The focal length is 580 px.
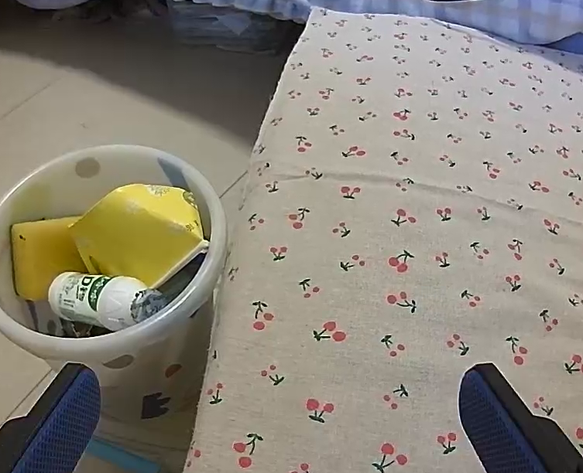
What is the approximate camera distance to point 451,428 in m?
0.227

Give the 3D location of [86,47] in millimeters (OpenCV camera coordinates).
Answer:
(-549, -510, 1140)

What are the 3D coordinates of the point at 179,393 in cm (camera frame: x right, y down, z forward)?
(-9.8, 13.7, 39.7)

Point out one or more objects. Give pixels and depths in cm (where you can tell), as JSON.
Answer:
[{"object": "yellow sponge-like block", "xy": [39, 255], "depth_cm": 34.0}, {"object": "yellow carton", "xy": [143, 232], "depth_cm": 30.9}, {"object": "green label", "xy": [92, 294], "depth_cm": 30.7}, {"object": "white trash bin", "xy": [4, 290]}]

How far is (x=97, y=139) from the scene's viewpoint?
2.907 feet

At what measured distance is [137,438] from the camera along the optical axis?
1.317 ft

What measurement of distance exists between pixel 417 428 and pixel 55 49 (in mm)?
1318

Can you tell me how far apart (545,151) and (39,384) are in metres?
0.651

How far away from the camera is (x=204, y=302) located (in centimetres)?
30.4

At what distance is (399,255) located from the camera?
0.987 feet

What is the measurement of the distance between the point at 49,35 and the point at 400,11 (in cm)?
109.6

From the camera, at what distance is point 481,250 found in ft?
1.004

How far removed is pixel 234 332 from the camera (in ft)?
0.891

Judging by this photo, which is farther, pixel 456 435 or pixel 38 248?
pixel 38 248

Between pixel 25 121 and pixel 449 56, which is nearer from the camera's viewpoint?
pixel 449 56

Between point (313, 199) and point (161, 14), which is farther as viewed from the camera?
point (161, 14)

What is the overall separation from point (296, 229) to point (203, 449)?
0.515 ft

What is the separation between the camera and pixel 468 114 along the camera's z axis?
41.0 centimetres
